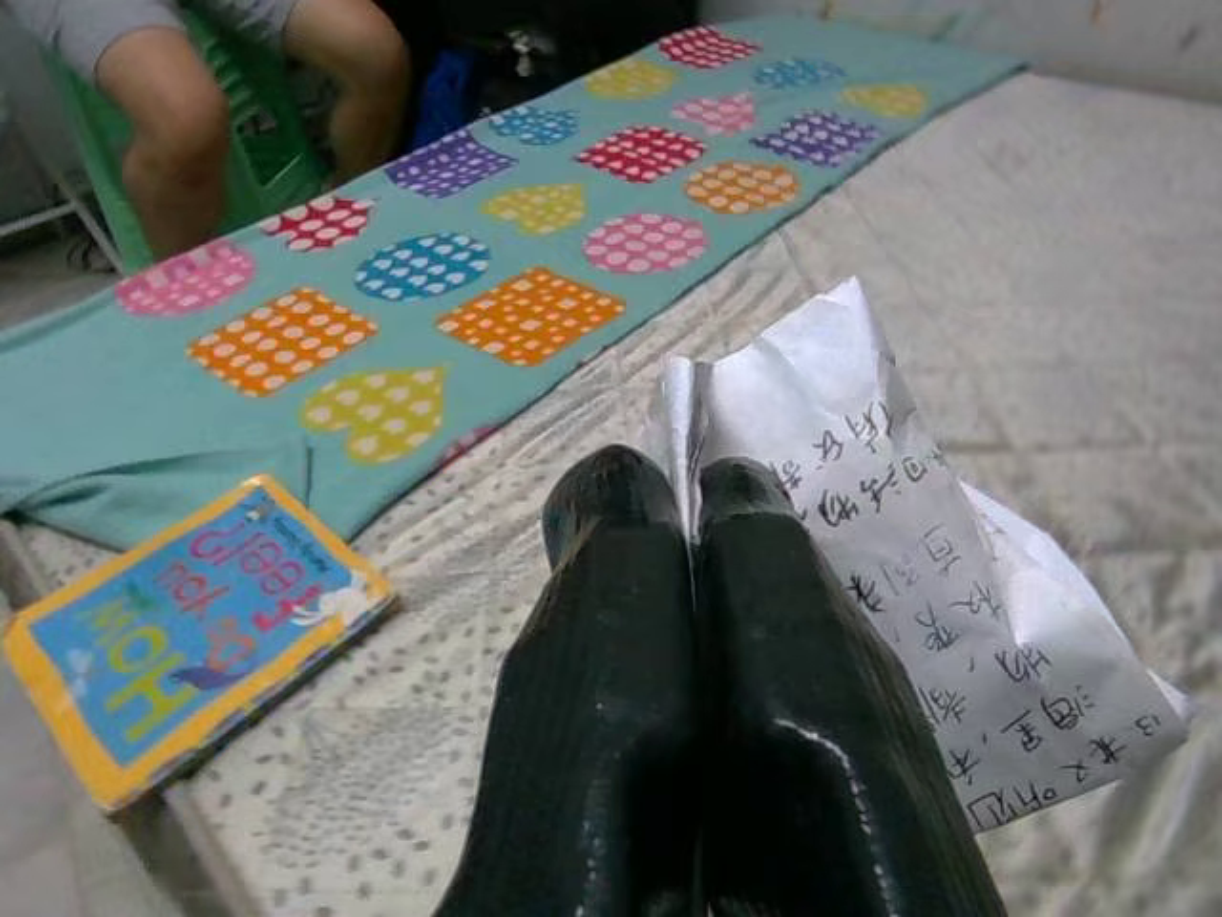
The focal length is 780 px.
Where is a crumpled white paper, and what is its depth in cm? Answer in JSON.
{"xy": [898, 556], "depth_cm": 11.1}
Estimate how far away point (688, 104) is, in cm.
103.5
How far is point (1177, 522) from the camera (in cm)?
49.8
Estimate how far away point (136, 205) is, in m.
1.057
